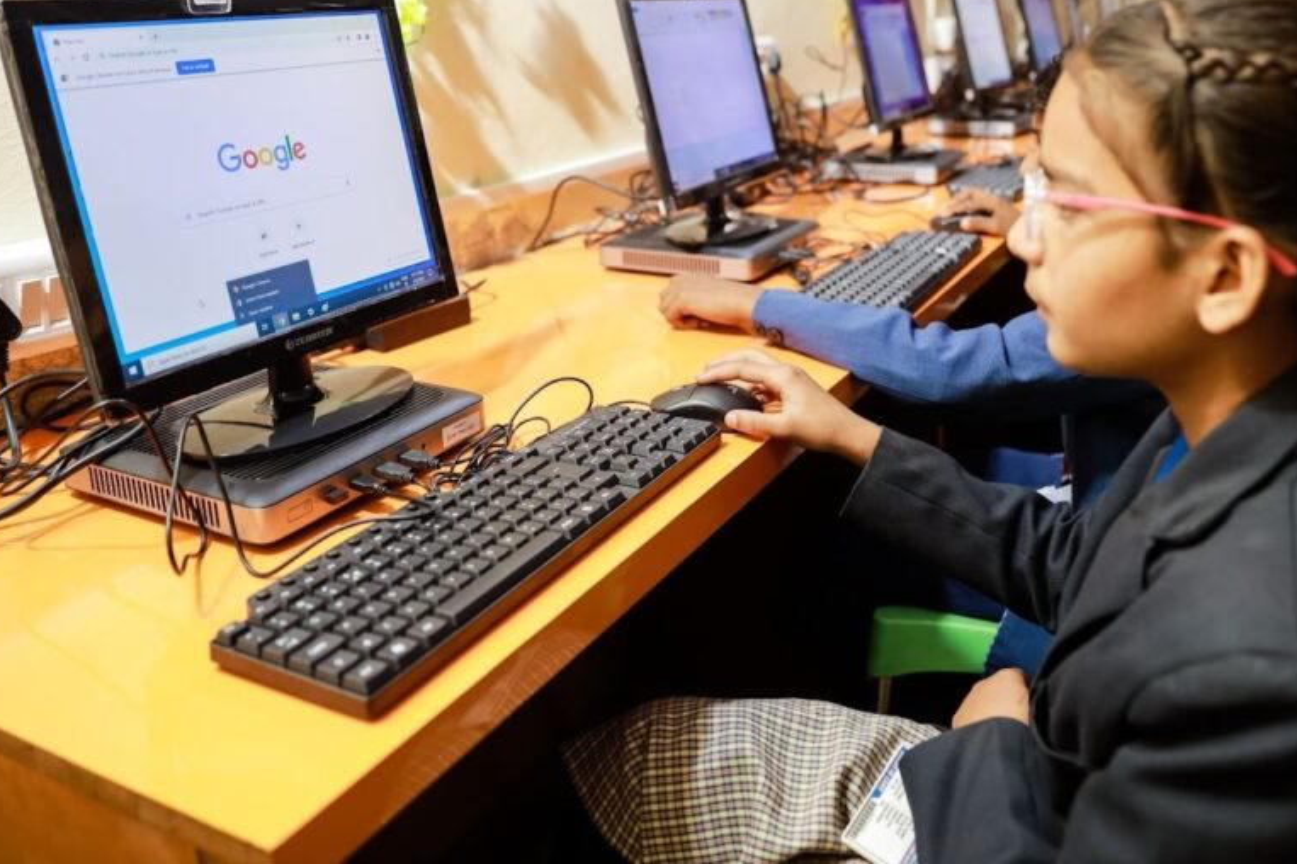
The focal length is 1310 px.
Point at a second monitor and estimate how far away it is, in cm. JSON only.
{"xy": [702, 133], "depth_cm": 152.5}
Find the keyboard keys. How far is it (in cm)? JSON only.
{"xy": [453, 562], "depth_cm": 74.5}
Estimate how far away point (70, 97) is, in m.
0.797
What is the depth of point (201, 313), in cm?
86.9
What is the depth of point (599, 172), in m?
1.776
